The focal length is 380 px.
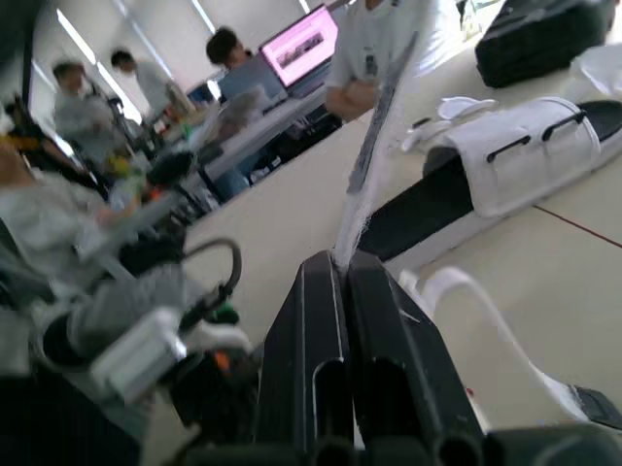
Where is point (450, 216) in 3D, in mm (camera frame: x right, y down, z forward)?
(129, -20, 350)

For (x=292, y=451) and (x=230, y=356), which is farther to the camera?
(x=230, y=356)

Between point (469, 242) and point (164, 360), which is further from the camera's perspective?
point (469, 242)

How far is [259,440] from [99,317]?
316 mm

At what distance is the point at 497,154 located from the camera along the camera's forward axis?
0.31 meters

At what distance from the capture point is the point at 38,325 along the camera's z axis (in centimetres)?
34.7

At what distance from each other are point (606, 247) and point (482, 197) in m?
0.10

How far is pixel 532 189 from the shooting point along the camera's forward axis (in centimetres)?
32.2

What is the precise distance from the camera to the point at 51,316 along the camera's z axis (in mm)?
350

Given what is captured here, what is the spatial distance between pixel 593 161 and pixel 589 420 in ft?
0.73

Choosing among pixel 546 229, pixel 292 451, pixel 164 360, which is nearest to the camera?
pixel 292 451

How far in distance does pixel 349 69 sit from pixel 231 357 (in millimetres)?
1000

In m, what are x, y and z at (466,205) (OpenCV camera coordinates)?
(0.144, -0.031, 0.348)

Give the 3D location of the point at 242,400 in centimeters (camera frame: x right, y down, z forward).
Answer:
(-4.1, 9.6, 22.3)

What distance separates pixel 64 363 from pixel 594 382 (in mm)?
398

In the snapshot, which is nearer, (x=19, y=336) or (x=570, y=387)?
(x=570, y=387)

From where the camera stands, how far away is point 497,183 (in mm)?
321

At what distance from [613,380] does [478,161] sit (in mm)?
185

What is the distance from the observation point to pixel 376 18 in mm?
955

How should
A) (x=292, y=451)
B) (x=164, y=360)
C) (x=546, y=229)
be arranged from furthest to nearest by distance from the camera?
(x=546, y=229)
(x=164, y=360)
(x=292, y=451)

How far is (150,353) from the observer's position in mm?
201

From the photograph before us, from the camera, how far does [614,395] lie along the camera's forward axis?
0.20 meters

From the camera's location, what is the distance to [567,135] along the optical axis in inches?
12.01
